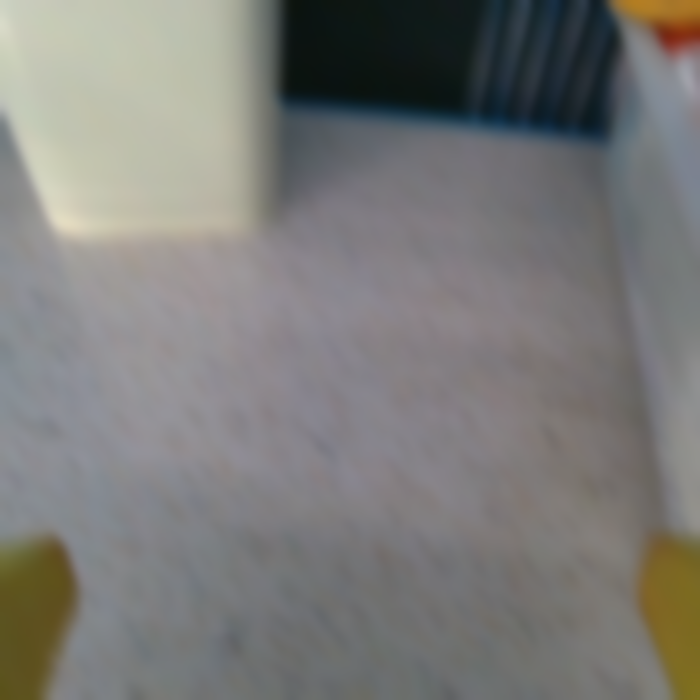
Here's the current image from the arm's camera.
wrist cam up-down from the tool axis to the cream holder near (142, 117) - 6 centimeters up
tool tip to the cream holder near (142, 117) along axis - 19 centimeters
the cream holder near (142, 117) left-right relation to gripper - left
